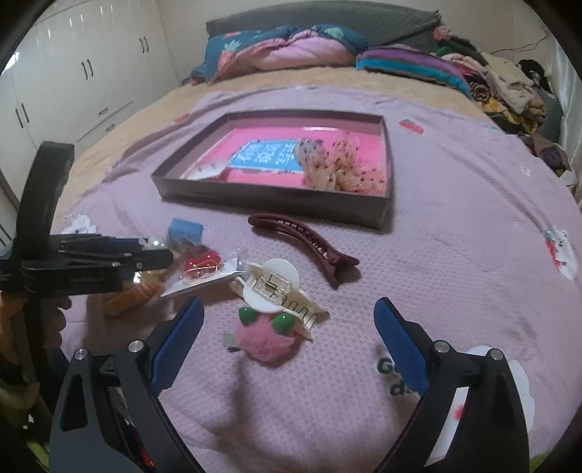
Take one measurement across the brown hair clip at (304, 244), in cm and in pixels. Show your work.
Physical size ~ 9.5 cm
Edge pixels: (259, 212), (343, 272)
Apparent size = sqrt((343 - 259)**2 + (272 - 212)**2) = 103 px
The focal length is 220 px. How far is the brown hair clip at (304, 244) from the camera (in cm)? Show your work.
Distance = focal length * physical size / apparent size = 220 * 9.5 / 103 = 20.3 cm
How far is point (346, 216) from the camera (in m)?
0.209
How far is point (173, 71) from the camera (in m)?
1.938
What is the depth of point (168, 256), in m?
0.184
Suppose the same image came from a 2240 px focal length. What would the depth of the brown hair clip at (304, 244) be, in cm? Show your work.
Distance = focal length * physical size / apparent size = 2240 * 9.5 / 103 = 206.6 cm
